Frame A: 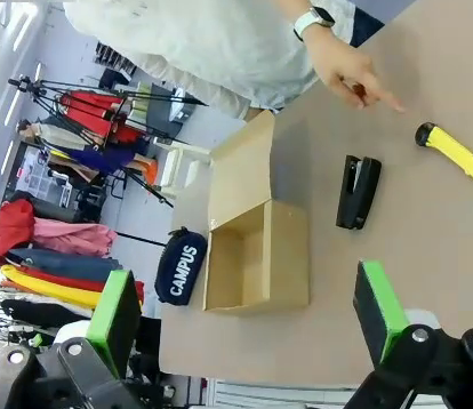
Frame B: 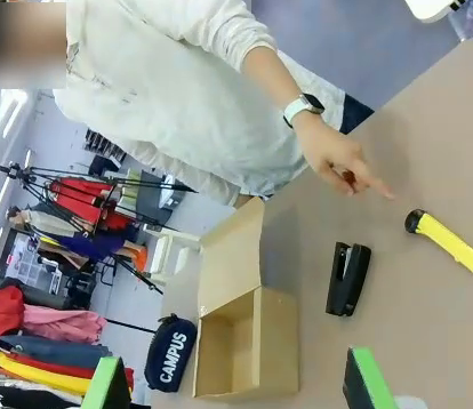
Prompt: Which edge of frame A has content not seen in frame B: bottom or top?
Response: Bottom.

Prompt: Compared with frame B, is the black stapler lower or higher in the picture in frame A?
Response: Higher.

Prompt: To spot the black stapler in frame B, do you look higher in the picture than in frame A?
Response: No.

